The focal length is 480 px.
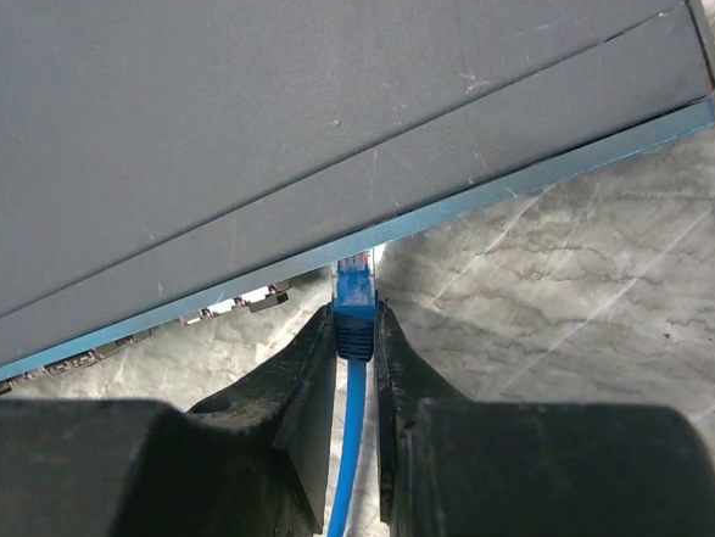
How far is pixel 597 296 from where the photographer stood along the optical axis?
13.2 centimetres

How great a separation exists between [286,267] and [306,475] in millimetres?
51

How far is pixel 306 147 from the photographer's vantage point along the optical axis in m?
0.108

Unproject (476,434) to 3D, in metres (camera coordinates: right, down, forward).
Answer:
(0.008, 0.011, 0.032)

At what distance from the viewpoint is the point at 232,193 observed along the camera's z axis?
119 mm

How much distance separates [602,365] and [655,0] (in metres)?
0.096

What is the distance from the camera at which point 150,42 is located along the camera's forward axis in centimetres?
11.7

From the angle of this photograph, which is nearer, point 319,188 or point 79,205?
point 319,188

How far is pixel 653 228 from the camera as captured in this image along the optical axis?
4.84 inches

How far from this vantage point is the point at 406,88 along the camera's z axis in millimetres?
96

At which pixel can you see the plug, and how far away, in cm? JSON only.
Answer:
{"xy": [355, 291], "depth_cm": 13.3}

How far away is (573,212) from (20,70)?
0.526 ft

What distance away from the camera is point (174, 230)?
5.06 inches

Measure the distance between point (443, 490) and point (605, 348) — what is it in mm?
123

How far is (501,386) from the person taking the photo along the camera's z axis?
0.149 m

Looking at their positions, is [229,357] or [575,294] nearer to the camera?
[575,294]

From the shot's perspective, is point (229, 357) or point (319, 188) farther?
point (229, 357)

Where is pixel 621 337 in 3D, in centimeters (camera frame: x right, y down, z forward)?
(7.4, 2.0, 13.2)
